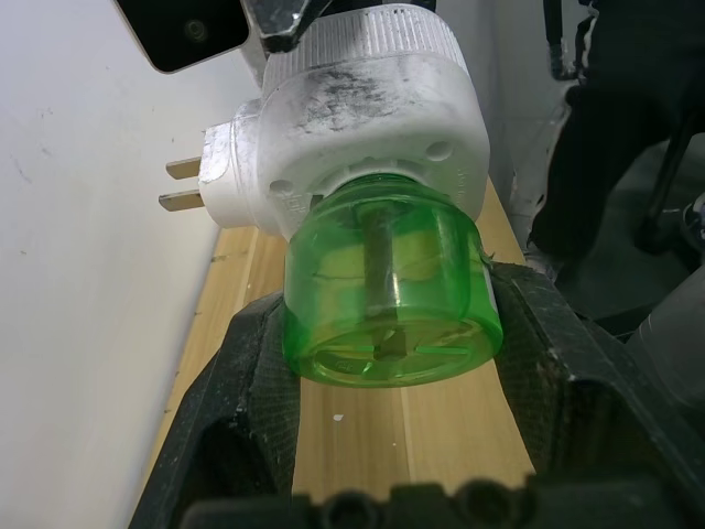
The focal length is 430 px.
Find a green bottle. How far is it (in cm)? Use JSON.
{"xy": [390, 298], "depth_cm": 7.0}
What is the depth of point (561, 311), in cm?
7.2
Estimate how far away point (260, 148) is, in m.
0.09
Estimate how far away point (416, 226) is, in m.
0.08
